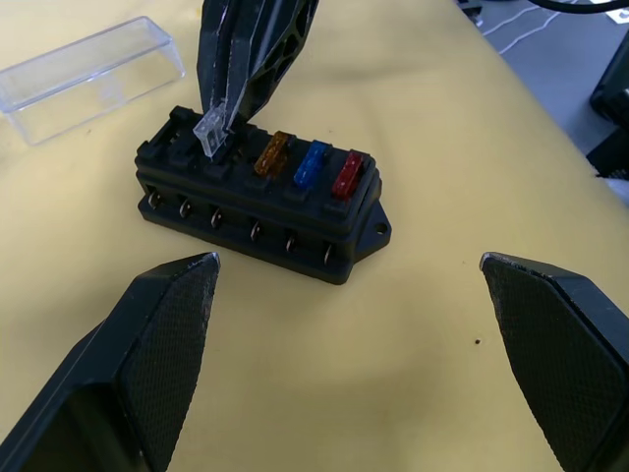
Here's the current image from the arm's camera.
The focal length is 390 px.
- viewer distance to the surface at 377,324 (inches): 5.7
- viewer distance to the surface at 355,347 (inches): 5.5
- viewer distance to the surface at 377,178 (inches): 6.2
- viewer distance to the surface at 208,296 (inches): 3.8
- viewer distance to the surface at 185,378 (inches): 3.1
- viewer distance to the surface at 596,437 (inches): 2.5
